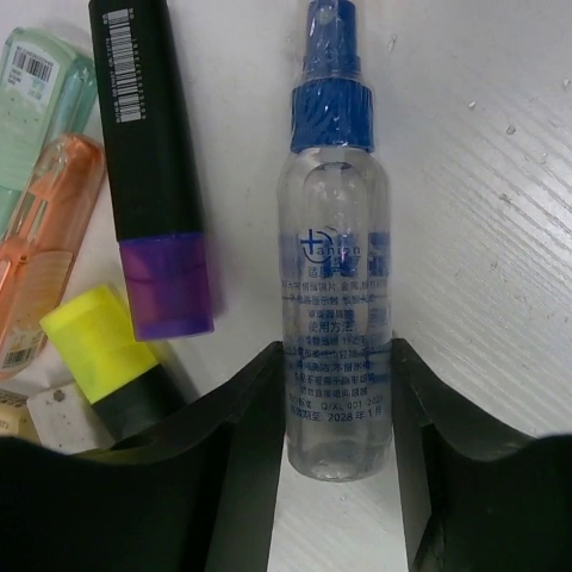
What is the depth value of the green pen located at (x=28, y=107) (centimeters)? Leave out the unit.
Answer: 14.2
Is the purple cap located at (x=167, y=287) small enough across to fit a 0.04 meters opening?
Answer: Yes.
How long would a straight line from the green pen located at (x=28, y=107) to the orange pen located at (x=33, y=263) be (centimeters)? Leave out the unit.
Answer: 4.8
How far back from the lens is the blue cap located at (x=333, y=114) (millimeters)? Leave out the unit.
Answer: 126
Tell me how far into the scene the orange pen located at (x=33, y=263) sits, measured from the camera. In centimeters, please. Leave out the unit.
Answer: 14.4
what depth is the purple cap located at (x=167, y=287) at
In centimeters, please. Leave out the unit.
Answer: 14.2
